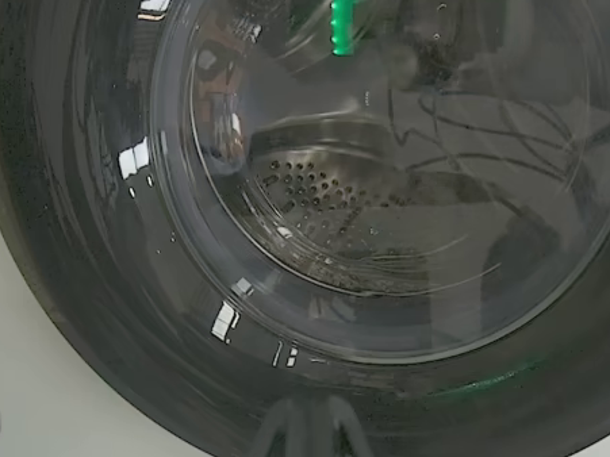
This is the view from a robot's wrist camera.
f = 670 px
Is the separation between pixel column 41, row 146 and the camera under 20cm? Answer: No
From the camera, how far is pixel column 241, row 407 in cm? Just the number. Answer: 41.6
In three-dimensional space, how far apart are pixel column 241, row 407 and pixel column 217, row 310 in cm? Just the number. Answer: 6.5
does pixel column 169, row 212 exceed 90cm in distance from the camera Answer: No
